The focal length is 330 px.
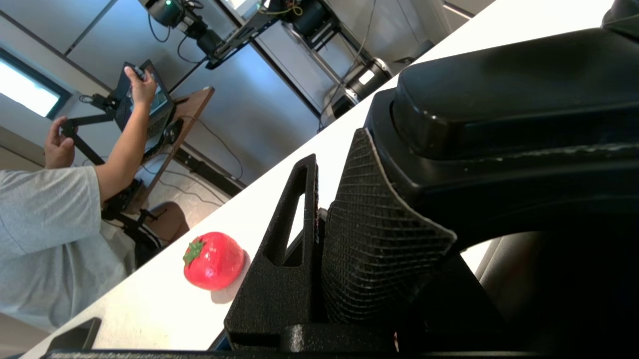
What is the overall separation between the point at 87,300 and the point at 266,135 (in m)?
1.108

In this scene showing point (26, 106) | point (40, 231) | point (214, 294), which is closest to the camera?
point (214, 294)

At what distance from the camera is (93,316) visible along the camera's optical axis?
0.617 m

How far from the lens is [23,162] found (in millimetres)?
2438

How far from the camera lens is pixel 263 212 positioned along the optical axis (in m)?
0.484

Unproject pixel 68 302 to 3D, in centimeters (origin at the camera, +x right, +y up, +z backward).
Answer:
(-65.1, -30.7, -83.7)

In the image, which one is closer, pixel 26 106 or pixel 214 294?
pixel 214 294

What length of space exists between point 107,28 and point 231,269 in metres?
1.332

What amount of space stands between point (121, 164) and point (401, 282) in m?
0.983

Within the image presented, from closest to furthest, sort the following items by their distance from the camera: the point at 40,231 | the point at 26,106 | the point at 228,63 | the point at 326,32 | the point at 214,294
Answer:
1. the point at 214,294
2. the point at 40,231
3. the point at 326,32
4. the point at 228,63
5. the point at 26,106

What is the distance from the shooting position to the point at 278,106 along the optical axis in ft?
5.466

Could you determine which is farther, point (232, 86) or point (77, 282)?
point (232, 86)

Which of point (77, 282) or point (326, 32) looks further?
point (326, 32)

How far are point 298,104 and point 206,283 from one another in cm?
138.5

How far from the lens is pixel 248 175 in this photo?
186.8 centimetres

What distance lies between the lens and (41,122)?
272.4 centimetres

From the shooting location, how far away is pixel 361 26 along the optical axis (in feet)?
4.548

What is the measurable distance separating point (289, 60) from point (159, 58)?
1.852 feet

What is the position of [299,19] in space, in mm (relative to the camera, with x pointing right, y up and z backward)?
(-72, 577, -1138)

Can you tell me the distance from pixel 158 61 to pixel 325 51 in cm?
71.4

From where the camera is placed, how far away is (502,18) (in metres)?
0.410

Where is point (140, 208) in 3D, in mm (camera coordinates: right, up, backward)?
(-565, -76, -1024)

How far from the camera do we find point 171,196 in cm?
153.5
